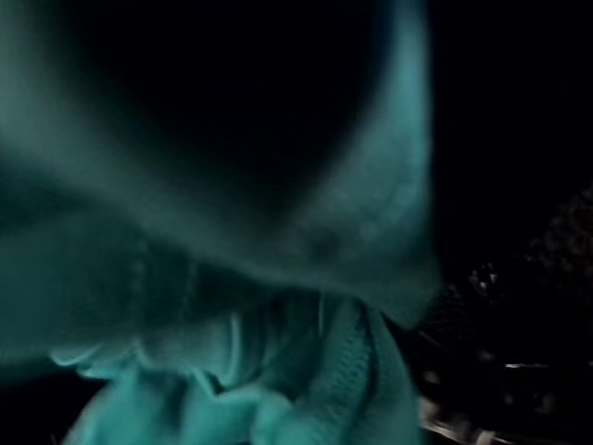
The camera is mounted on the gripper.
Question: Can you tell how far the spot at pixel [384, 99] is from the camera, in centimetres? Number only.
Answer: 7.3

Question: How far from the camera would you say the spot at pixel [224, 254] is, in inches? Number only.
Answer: 2.9

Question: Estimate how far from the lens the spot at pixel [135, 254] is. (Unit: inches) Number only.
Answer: 2.8

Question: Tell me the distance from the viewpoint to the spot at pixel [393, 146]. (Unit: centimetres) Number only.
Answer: 7.7

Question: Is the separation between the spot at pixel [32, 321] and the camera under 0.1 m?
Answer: yes

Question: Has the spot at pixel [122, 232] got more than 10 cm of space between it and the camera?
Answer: no

